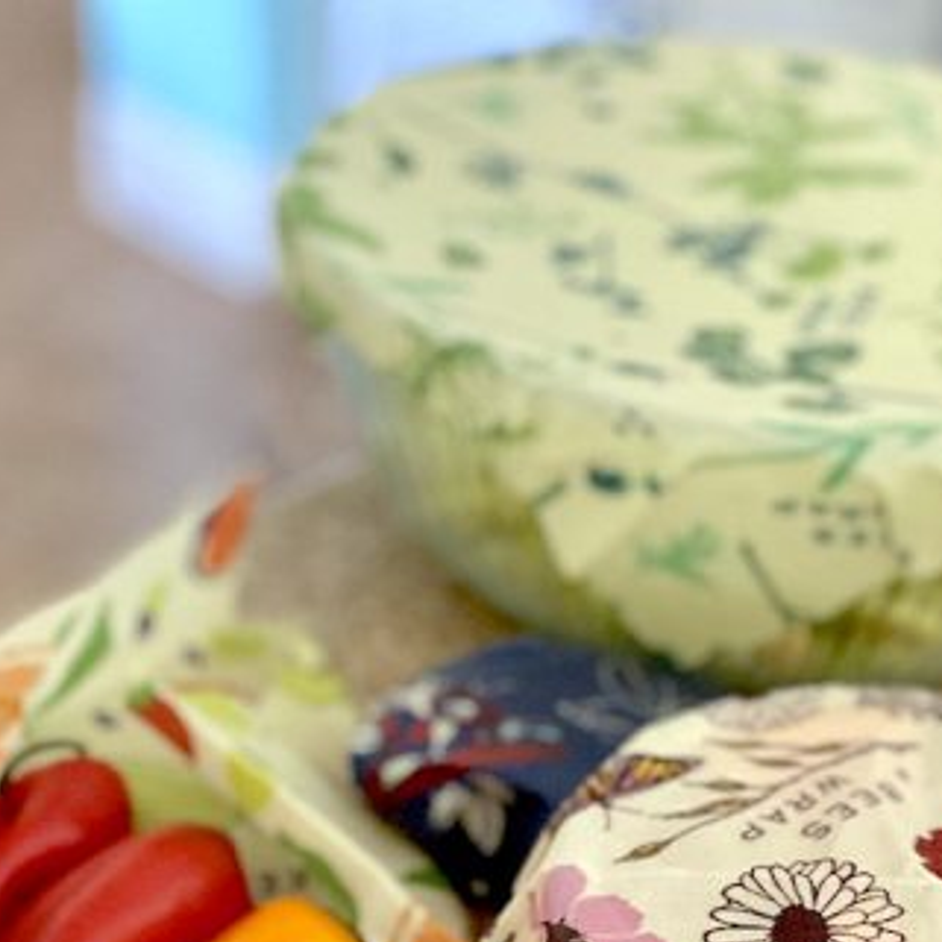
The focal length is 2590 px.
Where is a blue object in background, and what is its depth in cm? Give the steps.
Position in the image: (503, 749)
Endpoints: (382, 817), (652, 664)
Span in pixels = √((652 - 382)² + (817 - 664)²) = 310 px
Actual span ≈ 6.8 cm
Depth = focal length · actual span / span in pixels = 2590 · 6.8 / 310 = 56.8 cm
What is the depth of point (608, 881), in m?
0.48
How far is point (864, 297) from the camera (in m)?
0.65
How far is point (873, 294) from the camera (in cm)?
64.9
